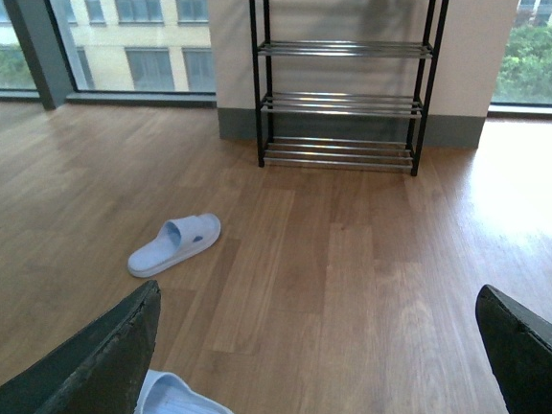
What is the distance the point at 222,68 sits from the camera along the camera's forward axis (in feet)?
4.492

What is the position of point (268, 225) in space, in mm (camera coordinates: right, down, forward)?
(-18, 49, 1004)

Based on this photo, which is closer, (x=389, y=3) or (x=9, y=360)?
(x=9, y=360)

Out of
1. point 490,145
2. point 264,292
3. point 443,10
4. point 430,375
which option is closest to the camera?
point 430,375

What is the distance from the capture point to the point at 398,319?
724mm

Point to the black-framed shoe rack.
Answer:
[344,69]

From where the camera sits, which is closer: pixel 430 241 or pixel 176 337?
pixel 176 337

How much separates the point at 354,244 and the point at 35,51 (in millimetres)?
1679

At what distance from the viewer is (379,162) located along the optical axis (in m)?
1.291

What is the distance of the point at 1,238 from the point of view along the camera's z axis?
98.0 centimetres

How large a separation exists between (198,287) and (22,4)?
62.86 inches

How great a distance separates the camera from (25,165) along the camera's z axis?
1332 mm

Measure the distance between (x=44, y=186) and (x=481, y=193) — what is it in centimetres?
134.1

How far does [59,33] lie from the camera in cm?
179.6

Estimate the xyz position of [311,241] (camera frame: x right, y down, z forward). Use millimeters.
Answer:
(89, 84, 942)

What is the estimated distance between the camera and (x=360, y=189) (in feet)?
3.825

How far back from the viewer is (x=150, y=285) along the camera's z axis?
0.095 m

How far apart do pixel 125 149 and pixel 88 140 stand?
195 mm
